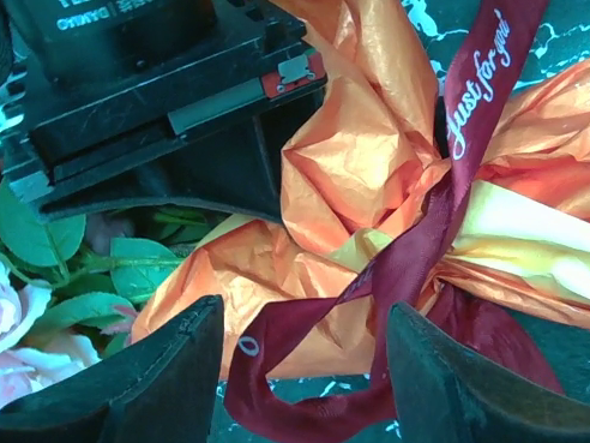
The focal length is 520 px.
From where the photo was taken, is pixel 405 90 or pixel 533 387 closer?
pixel 533 387

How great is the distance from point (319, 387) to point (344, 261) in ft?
0.27

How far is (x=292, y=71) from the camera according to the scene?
157 mm

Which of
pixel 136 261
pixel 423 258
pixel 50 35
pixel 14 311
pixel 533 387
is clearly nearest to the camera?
pixel 533 387

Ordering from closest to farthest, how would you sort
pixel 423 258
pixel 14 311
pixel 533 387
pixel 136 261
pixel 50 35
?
pixel 533 387, pixel 50 35, pixel 423 258, pixel 14 311, pixel 136 261

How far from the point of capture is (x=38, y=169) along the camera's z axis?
13.9cm

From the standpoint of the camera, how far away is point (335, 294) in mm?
190

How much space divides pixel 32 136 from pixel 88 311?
0.10 metres

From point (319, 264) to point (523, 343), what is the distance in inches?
3.43

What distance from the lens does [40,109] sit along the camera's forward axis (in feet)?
0.47

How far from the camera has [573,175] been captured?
16.0cm

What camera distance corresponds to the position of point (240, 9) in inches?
6.52

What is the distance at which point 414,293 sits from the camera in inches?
6.81

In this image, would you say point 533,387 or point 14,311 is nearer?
point 533,387

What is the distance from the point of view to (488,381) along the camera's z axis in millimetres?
83

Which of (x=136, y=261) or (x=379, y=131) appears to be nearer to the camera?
(x=379, y=131)

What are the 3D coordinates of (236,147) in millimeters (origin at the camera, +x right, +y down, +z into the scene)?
(-19, -25, 175)

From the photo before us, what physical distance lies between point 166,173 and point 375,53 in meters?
0.09

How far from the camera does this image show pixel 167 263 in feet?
0.72

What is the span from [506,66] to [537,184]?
46mm

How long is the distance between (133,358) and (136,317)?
4.99 inches

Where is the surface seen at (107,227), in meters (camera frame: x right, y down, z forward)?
(-0.081, 0.003, 0.226)

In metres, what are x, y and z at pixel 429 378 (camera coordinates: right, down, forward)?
(0.025, 0.029, 0.094)
